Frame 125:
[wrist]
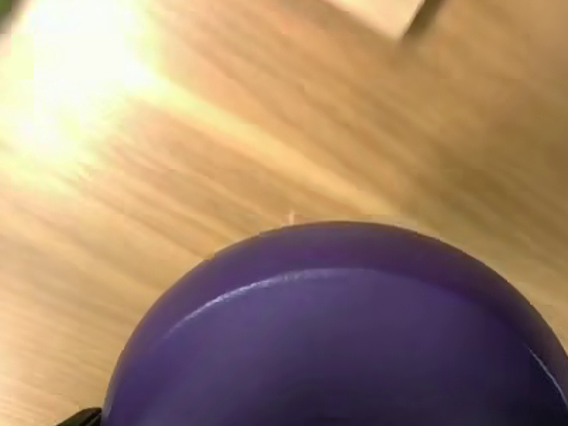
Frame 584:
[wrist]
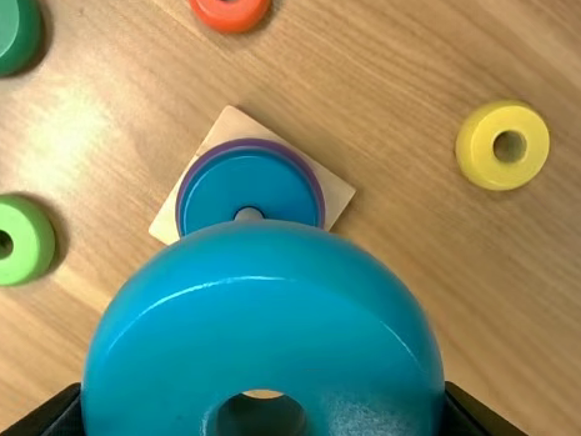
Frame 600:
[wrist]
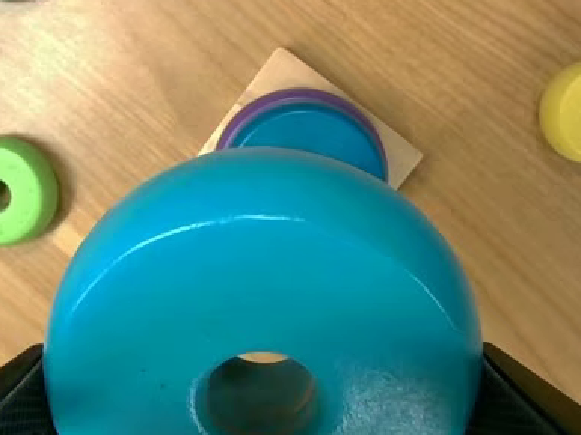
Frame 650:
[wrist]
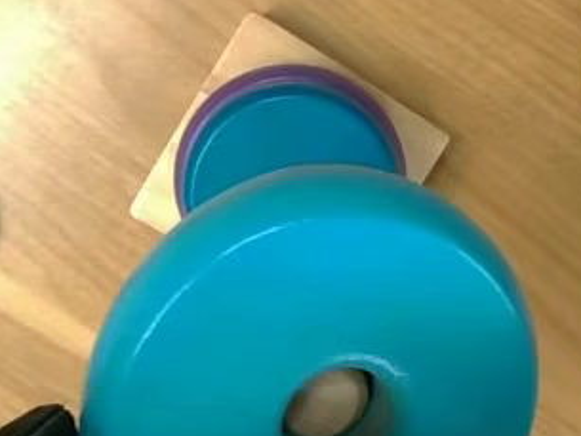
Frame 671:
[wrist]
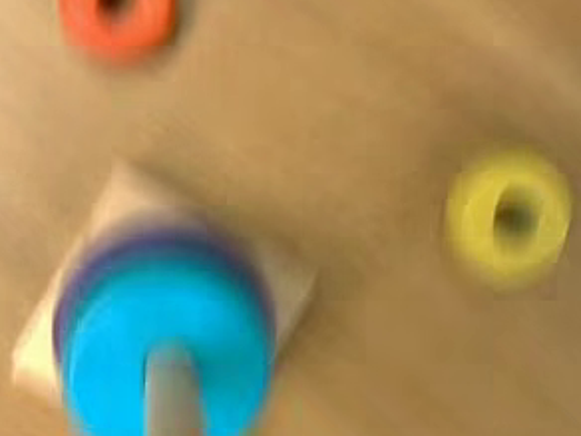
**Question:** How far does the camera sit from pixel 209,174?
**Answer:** 30.0 cm

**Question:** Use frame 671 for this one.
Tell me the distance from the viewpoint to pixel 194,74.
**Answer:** 29.4 cm

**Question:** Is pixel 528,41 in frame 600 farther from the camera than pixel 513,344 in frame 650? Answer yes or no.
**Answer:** Yes

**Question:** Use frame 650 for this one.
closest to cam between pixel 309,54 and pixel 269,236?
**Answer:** Pixel 269,236

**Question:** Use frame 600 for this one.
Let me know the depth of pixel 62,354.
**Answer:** 7.9 cm

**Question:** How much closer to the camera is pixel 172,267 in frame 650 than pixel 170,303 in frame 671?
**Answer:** 13.3 cm

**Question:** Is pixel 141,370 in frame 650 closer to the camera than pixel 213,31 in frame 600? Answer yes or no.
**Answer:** Yes

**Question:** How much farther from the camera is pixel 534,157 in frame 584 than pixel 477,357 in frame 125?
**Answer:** 19.6 cm

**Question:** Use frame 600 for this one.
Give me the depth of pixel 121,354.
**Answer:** 7.9 cm

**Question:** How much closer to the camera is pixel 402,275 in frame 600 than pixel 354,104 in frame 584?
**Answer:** 20.4 cm

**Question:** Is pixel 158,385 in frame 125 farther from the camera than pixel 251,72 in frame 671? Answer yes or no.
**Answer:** No

